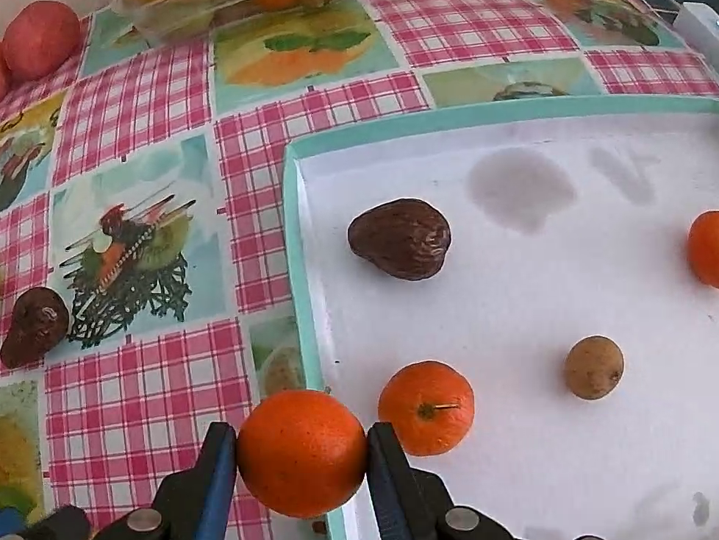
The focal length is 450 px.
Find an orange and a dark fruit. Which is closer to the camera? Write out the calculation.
Orange: pixel (300, 446), depth ~ 10.8 cm
Dark fruit: pixel (402, 237), depth ~ 17.9 cm
Compare the depths: 10.8 < 17.9
Answer: orange
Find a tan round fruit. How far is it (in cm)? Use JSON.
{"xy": [594, 366], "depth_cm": 14.8}
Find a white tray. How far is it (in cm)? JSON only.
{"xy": [570, 204], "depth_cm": 19.3}
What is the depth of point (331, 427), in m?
0.11
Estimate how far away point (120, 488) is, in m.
0.20
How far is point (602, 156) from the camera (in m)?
0.20
